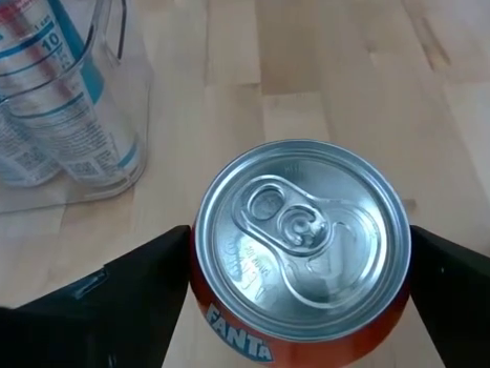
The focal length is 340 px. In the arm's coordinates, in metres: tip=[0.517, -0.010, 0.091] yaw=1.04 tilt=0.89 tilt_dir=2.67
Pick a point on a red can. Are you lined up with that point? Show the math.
Red can: pixel (303, 245)
Going straight down, the gripper lands at: (285, 242)
Gap right in the image ≈ 0.004 m
Gap up in the image ≈ -0.008 m
Image right, in the arm's axes = (cos(yaw), sin(yaw)) = (cos(1.04), sin(1.04)) = (0.506, 0.862)
Image up, in the arm's axes = (-sin(yaw), cos(yaw)) = (-0.862, 0.506)
Move = gap right * image right + gap up * image up = 0.004 * (0.506, 0.862) + (-0.008) * (-0.862, 0.506) = (0.009, -0.001) m
Goal = tip + move = (0.517, -0.010) + (0.009, -0.001) = (0.526, -0.011) m
Distance to move = sqrt(0.009^2 + (-0.001)^2) = 0.009 m
Lined up (within 0.02 m)? 0.009 < 0.02, so yes
